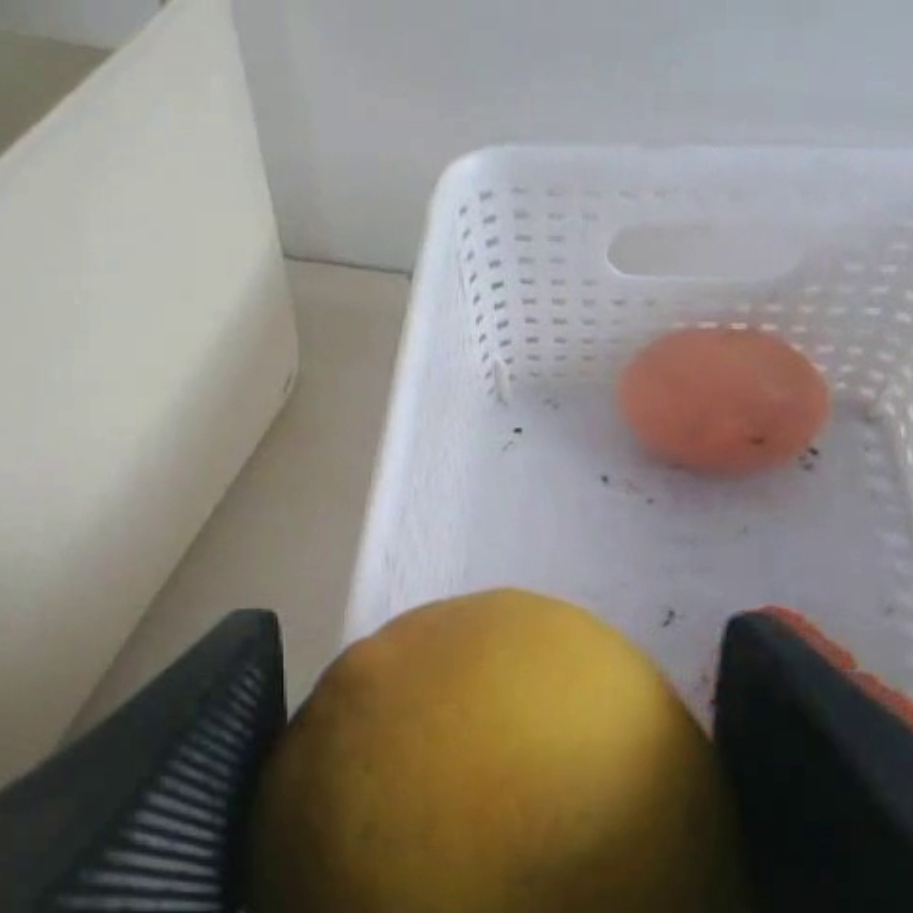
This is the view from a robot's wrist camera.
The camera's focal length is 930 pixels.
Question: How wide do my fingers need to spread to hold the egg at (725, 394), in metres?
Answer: Something like 0.061 metres.

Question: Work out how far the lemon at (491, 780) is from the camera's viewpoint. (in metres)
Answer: 0.083 metres, roughly.

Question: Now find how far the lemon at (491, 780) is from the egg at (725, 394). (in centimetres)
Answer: Best guess: 19.8 centimetres.

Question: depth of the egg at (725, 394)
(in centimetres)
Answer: 26.6 centimetres, roughly.

